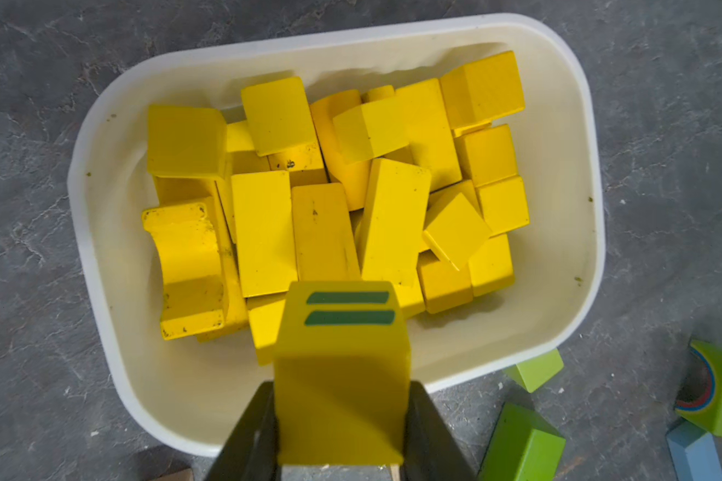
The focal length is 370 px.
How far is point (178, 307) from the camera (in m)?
0.176
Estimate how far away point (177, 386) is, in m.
0.174
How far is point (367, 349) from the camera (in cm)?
7.7
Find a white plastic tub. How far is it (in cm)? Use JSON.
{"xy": [185, 384], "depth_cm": 17.7}
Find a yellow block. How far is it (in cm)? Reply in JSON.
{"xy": [341, 350], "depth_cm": 7.7}
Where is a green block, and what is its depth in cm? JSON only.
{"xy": [524, 453], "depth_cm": 23.7}
